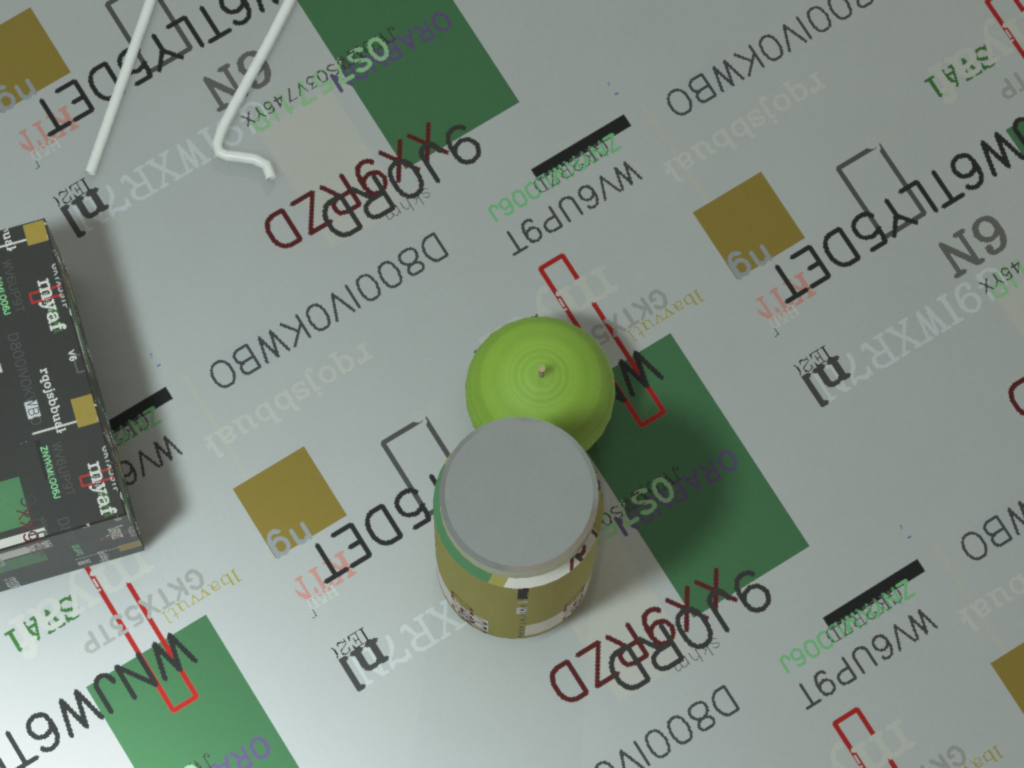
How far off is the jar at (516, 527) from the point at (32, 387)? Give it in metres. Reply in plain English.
A string stretched from the point at (32, 387) to the jar at (516, 527) would measure 0.21 m.
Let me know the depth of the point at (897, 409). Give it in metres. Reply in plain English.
The point at (897, 409) appears at a camera distance of 1.38 m.
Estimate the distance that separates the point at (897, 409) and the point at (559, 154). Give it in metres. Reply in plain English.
The estimated distance from the point at (559, 154) to the point at (897, 409) is 0.17 m.
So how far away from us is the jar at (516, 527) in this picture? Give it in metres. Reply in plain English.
The estimated depth of the jar at (516, 527) from the camera is 1.23 m.
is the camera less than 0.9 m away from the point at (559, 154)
no
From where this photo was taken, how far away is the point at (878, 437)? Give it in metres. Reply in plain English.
The estimated depth of the point at (878, 437) from the camera is 1.38 m.
